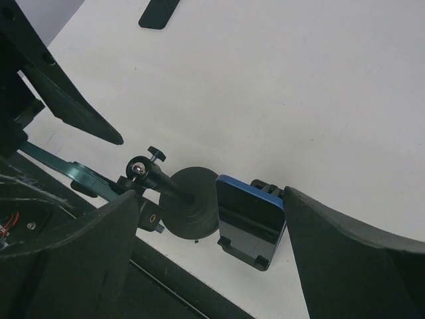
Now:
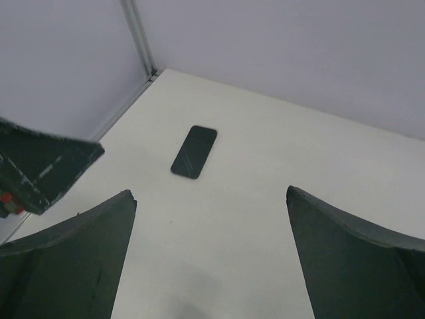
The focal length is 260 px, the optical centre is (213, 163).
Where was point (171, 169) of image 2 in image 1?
[139, 23]
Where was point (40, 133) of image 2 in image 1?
moved
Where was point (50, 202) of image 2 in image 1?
moved
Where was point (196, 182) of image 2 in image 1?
[163, 32]
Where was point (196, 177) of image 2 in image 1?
[164, 27]
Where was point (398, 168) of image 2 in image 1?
out of view
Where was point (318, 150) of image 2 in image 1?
out of view
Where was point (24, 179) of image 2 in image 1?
out of view
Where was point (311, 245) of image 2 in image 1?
on the gripper
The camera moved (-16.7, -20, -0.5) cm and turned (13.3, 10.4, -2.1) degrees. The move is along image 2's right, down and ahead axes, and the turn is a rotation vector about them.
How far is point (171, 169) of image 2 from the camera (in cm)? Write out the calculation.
In image 1: (139, 23)
Lens distortion: small
Corrected for the turn = (139, 23) rotated by (-13.3, -10.4, 2.1) degrees = (98, 84)
Shift in y = 84 - 169 = -85 px
Pixels from centre = 84 - 163 = -79 px
Depth = (focal length · move down - pixels from centre · move ahead) / shift = (260 · (-20) - (-79) · (-0.5)) / (-85) = (-5200 - 39.5) / (-85) = -5239.5 / (-85) = 61.6 cm
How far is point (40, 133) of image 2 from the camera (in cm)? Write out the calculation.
In image 1: it moved, so can't triangulate
Estimated depth ≈ 20.8 cm
